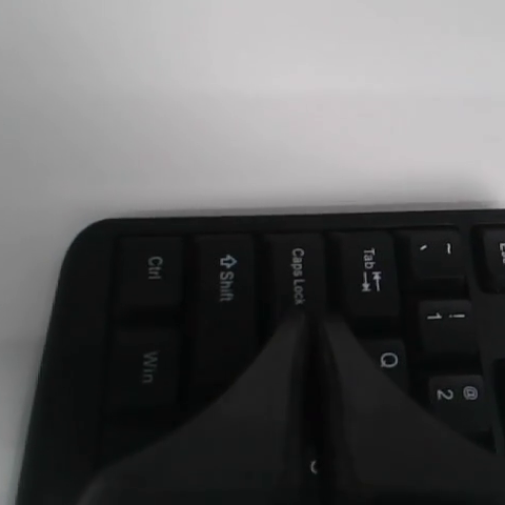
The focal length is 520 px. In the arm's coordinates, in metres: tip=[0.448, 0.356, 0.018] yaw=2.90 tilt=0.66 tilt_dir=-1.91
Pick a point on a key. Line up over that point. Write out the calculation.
Key: at (365, 255)
Going straight down, the gripper lands at: (300, 378)
Gap right in the picture: about 0.016 m
Gap up in the picture: about 0.033 m
Picture right, in the arm's axes = (cos(yaw), sin(yaw)) = (cos(2.90), sin(2.90)) = (-0.971, 0.239)
Picture up, in the arm's axes = (-sin(yaw), cos(yaw)) = (-0.239, -0.971)
Move = gap right * picture right + gap up * picture up = 0.016 * (-0.971, 0.239) + 0.033 * (-0.239, -0.971) = (-0.023, -0.028) m
Target = tip + move = (0.448, 0.356) + (-0.023, -0.028) = (0.425, 0.328) m
Distance to move = sqrt((-0.023)^2 + (-0.028)^2) = 0.036 m
Lined up before the move (within 0.02 m)? 0.036 >= 0.02, so no
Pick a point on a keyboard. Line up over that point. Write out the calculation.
Keyboard: at (457, 299)
Going straight down, the gripper lands at: (300, 378)
Gap right in the picture: about 0.039 m
Gap up in the picture: about 0.021 m
Picture right, in the arm's axes = (cos(yaw), sin(yaw)) = (cos(2.90), sin(2.90)) = (-0.971, 0.239)
Picture up, in the arm's axes = (-sin(yaw), cos(yaw)) = (-0.239, -0.971)
Move = gap right * picture right + gap up * picture up = 0.039 * (-0.971, 0.239) + 0.021 * (-0.239, -0.971) = (-0.043, -0.011) m
Target = tip + move = (0.448, 0.356) + (-0.043, -0.011) = (0.405, 0.345) m
Distance to move = sqrt((-0.043)^2 + (-0.011)^2) = 0.044 m
Lined up before the move (within 0.02 m)? 0.044 >= 0.02, so no
